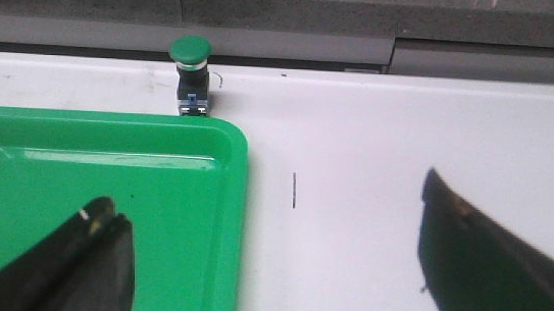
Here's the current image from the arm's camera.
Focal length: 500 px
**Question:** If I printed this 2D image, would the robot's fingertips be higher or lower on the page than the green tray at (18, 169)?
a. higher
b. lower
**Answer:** b

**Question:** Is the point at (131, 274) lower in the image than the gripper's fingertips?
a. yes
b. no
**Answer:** a

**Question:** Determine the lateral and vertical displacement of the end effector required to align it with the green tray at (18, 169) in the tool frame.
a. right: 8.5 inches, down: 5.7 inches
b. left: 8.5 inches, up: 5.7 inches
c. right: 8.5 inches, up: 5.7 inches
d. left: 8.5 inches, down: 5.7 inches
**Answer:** d

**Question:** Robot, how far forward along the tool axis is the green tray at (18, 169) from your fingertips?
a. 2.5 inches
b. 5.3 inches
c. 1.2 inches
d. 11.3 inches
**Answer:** d

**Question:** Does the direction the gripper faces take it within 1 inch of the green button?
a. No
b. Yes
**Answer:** a

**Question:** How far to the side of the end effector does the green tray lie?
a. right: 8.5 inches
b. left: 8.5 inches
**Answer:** b

